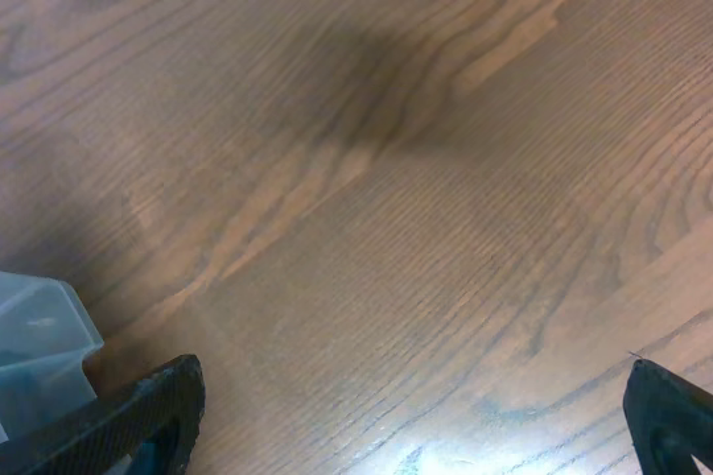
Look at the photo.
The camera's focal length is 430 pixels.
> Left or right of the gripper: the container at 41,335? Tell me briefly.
The answer is left.
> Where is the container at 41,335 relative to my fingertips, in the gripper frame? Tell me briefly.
Go 27.6 cm left, 12.7 cm down and 18.1 cm forward.
